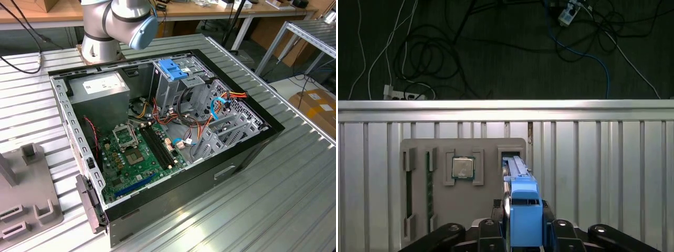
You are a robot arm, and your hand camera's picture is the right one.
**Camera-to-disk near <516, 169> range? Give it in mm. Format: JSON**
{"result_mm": 194}

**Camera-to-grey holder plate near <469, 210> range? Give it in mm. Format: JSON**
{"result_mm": 346}

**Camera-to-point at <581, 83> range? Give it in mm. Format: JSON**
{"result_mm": 1215}

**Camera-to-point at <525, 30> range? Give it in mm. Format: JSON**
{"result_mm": 1201}

